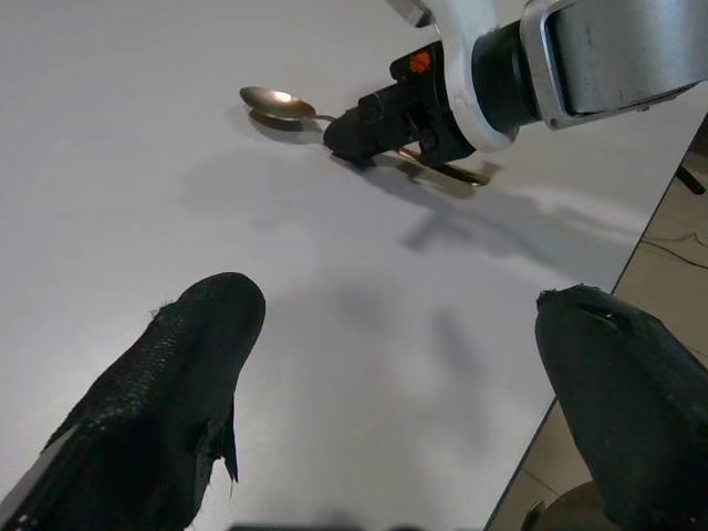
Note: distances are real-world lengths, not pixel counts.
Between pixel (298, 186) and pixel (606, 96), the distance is 157mm.
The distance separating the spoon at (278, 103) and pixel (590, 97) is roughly 201mm.
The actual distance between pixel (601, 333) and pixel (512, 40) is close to 152mm.
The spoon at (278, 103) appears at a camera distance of 308mm.
